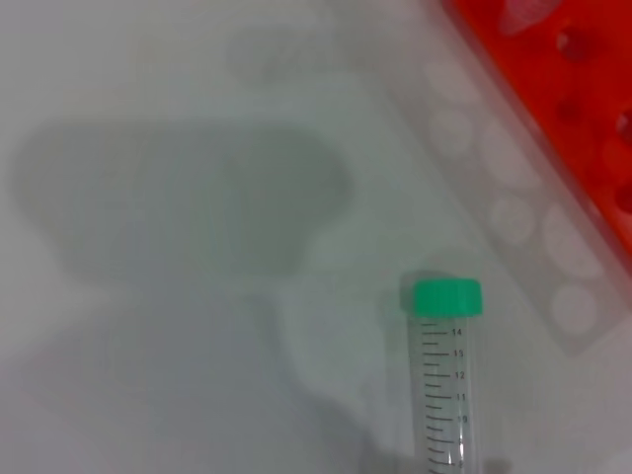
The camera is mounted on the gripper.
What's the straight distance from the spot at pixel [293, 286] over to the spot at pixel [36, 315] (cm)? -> 8.0 centimeters
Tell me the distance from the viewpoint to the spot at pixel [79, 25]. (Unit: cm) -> Around 20.1 centimeters.
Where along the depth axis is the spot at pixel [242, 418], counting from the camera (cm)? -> 19.1 centimeters.
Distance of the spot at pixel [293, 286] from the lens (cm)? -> It's 19.9 centimeters away.
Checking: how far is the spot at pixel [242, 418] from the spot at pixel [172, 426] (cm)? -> Just about 2.2 centimeters.
